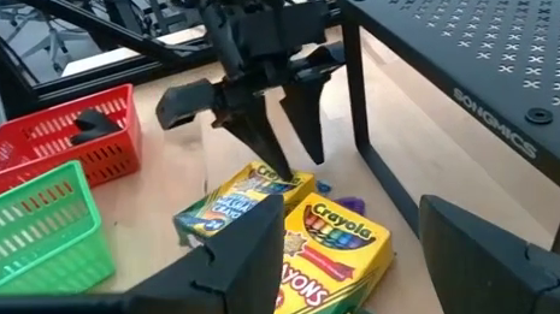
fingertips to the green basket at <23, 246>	Left: 27.9 cm / down: 15.3 cm / forward: 20.0 cm
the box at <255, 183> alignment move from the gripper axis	Left: 6.5 cm / down: 9.1 cm
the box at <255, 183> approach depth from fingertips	20.4 cm
